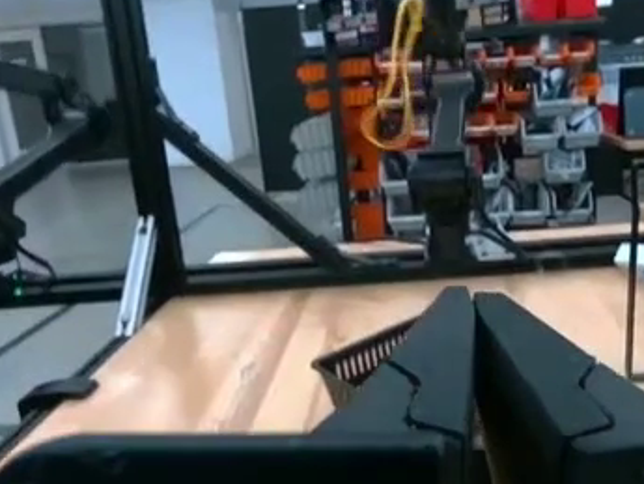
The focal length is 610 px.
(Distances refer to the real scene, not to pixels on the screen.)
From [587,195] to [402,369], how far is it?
244.0 centimetres

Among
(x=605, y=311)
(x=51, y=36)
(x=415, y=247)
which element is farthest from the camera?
(x=51, y=36)

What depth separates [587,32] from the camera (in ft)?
6.868

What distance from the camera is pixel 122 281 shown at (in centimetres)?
85.1

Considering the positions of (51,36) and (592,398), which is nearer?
(592,398)

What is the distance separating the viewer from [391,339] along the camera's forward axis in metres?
0.495

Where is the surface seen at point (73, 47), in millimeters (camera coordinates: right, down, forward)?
(-1761, -1401, 4529)

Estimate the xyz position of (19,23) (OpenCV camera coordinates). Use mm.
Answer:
(-2138, -1569, 4546)

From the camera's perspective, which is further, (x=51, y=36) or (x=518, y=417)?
(x=51, y=36)

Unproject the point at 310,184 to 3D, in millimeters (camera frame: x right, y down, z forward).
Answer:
(-47, -293, 3054)

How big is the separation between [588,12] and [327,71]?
114.8 cm

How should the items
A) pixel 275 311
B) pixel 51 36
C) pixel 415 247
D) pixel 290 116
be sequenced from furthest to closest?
1. pixel 51 36
2. pixel 290 116
3. pixel 415 247
4. pixel 275 311

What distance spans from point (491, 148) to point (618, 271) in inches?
67.77

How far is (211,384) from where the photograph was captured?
0.574 meters

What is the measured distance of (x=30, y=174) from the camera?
0.869m

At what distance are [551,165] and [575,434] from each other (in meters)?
2.385

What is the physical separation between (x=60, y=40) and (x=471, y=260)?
179.11 inches

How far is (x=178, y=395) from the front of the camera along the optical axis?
564 mm

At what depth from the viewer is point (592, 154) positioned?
91.00 inches

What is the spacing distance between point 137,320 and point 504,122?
187.2 cm

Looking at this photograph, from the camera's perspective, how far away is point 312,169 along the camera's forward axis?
3008mm

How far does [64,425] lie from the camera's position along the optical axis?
0.541 meters

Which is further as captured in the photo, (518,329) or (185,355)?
(185,355)
